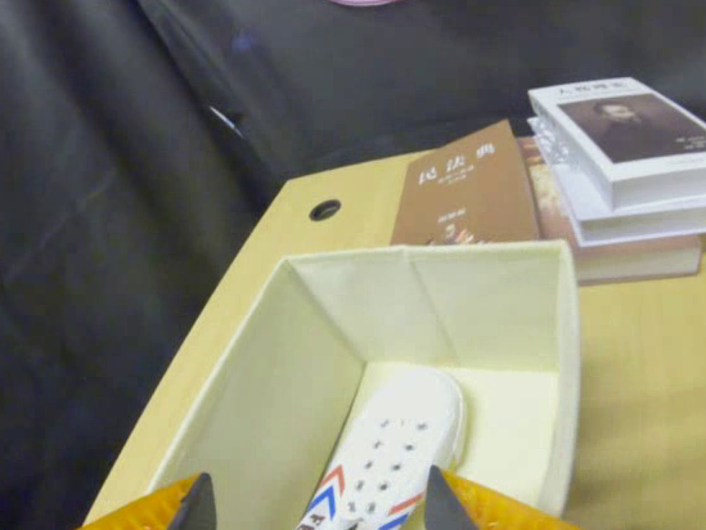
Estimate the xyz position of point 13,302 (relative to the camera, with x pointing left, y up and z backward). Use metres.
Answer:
(0.561, -0.049, -0.534)

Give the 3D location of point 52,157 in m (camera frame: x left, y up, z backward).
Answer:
(0.533, 0.249, -0.604)

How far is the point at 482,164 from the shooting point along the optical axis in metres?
0.490

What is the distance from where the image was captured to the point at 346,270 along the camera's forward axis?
11.40 inches

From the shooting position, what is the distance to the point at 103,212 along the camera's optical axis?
0.687m

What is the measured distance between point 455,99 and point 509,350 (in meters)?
0.654

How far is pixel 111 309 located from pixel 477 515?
756mm

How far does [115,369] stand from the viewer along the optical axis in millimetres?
667

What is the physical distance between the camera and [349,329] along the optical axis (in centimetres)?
33.4

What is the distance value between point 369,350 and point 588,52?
2.322ft

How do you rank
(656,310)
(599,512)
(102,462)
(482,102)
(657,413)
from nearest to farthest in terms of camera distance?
(599,512)
(657,413)
(656,310)
(102,462)
(482,102)

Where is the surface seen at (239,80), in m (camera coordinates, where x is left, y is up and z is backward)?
(0.238, 0.479, -0.834)

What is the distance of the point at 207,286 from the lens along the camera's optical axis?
872 millimetres

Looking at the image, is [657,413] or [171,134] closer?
[657,413]

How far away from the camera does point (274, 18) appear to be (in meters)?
0.713

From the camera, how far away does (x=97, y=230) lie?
674mm

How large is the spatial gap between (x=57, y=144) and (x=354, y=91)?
23.13 inches

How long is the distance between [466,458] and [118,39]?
1.018 m

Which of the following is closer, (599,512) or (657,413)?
(599,512)

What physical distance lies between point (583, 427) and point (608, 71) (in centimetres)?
69.9

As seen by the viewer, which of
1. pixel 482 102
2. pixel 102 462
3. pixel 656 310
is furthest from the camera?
pixel 482 102

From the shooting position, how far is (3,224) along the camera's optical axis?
532mm

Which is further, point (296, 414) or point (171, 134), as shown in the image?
point (171, 134)
